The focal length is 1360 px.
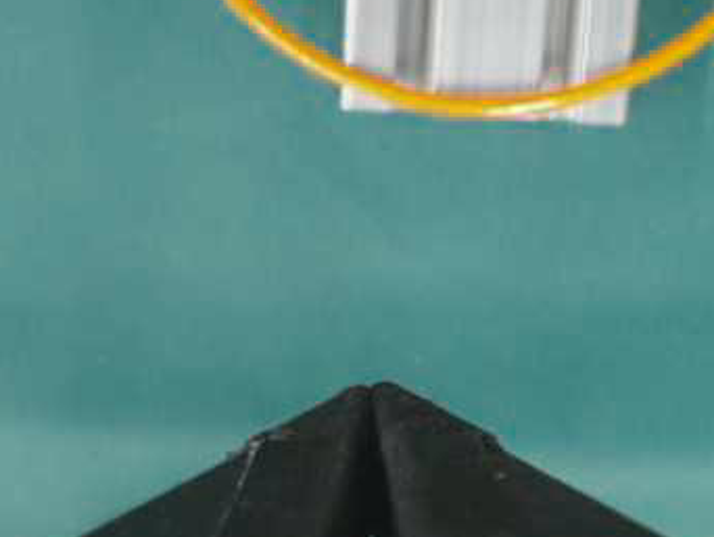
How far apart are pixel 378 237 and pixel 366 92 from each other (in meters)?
0.058

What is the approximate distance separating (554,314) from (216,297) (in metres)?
0.091

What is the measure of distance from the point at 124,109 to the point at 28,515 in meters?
0.119

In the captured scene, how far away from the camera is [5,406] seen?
370 mm

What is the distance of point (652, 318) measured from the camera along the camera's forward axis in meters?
0.368

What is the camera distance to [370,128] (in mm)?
350

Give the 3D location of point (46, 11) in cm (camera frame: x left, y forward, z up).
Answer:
(7.5, 33.4, 6.2)

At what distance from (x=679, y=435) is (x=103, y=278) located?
16.4 centimetres

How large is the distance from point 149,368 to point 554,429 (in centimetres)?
11.3

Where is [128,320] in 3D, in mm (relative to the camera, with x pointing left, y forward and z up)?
(61, 364, -14)

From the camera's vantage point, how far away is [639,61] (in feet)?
1.021

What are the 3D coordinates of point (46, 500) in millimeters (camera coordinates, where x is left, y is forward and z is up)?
(87, 378, -65)

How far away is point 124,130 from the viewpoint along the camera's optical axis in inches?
13.64

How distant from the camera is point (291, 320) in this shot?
0.366m

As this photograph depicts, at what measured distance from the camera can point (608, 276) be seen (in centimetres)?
36.4

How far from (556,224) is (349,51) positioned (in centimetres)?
8.1

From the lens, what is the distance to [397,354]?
0.369 metres

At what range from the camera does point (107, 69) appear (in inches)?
13.40
